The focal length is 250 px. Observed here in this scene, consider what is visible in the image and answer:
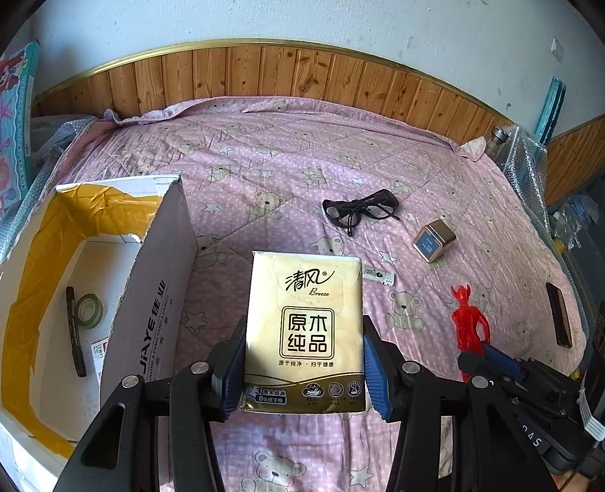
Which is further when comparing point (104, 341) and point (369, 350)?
point (104, 341)

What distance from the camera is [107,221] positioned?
265 millimetres

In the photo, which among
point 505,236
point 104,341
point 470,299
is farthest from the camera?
point 505,236

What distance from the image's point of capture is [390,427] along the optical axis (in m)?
0.199

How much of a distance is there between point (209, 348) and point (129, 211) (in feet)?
0.656

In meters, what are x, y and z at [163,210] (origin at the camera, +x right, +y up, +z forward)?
(-0.129, 0.034, 0.200)

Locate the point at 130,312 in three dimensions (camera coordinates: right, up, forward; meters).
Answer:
(-0.127, -0.047, 0.143)

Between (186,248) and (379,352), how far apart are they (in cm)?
24.9

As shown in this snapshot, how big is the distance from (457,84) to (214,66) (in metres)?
0.737

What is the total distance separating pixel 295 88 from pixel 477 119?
66.1 centimetres

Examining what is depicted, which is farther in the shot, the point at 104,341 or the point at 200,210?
the point at 200,210

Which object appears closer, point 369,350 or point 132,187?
point 369,350

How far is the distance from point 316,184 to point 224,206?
17.0 centimetres

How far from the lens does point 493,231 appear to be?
45.8cm

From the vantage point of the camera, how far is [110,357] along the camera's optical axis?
10.9 cm

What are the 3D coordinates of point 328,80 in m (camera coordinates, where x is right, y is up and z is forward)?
(0.071, 0.461, 0.564)

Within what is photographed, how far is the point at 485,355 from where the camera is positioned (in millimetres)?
155

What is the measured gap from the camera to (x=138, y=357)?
144 millimetres

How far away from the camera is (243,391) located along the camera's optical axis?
0.085 metres

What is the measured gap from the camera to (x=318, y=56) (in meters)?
0.505

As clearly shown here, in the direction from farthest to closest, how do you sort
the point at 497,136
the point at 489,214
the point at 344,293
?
the point at 497,136, the point at 489,214, the point at 344,293

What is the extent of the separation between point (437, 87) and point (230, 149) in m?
0.653

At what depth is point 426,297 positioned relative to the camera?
0.318 meters
